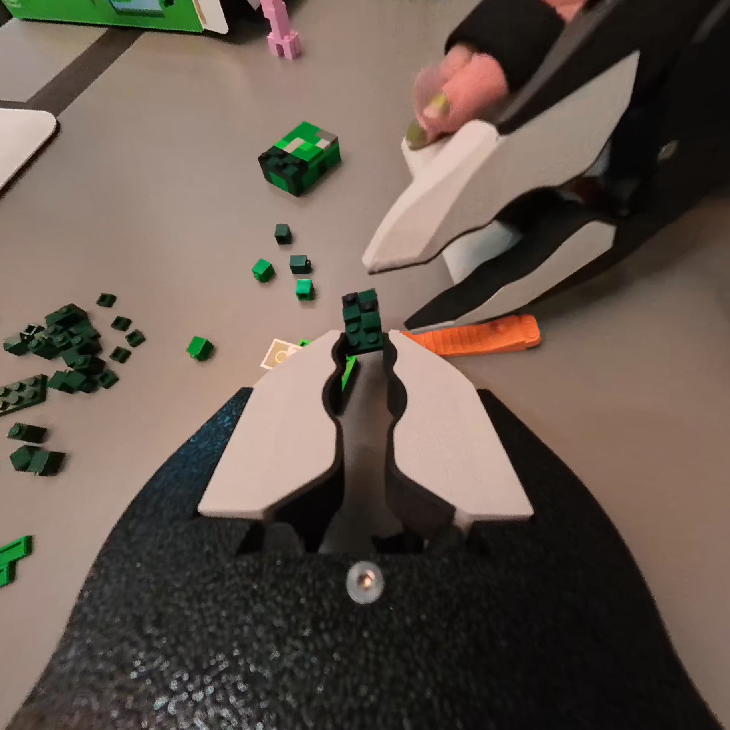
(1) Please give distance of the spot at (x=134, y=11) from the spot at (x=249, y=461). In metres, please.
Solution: around 0.500 metres
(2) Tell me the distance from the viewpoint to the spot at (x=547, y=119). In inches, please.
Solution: around 3.5 inches
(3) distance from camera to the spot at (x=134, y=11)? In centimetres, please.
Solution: around 31.8 centimetres
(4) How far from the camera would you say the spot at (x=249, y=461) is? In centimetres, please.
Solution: around 7.3 centimetres
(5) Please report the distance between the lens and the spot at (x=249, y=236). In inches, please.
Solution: around 8.3 inches
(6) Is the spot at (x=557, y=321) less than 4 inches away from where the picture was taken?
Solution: nope
